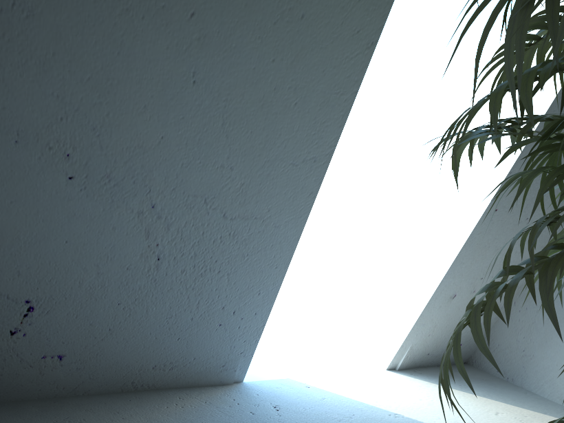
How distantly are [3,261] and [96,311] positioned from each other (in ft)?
1.13

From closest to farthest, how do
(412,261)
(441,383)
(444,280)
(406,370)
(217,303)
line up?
(441,383) < (217,303) < (444,280) < (412,261) < (406,370)

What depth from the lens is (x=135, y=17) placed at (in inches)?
52.6

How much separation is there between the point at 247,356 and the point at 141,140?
1076mm

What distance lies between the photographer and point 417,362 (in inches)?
107

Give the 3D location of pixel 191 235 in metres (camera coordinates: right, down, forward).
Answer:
(-0.27, 0.07, 1.81)

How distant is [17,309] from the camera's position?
1799mm

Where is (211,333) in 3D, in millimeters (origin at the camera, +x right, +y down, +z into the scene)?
(-249, 429, 2142)

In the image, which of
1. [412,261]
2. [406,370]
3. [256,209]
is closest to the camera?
[256,209]

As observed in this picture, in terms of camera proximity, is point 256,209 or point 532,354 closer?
point 256,209

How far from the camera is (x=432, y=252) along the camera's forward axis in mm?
2395

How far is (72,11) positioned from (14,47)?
15cm

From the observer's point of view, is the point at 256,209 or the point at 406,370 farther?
the point at 406,370

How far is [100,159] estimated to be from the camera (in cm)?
154

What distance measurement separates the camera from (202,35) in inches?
55.4

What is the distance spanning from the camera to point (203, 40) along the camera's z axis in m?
1.41

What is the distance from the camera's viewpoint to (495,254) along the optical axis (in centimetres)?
232

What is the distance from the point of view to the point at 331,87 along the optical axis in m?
1.61

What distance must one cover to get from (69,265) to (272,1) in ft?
3.06

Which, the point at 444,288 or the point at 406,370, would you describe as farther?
the point at 406,370

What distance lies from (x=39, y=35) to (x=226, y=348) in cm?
132

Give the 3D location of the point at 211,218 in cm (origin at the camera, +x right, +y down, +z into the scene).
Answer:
(-21, 2, 179)

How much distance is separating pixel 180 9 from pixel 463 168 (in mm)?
1291
